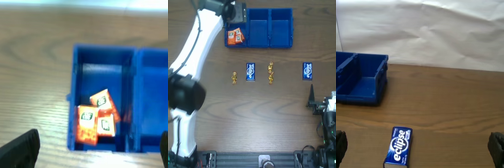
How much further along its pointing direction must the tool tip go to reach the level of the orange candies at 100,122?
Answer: The gripper's remaining advance to be level with the orange candies at 100,122 is 13.3 centimetres.
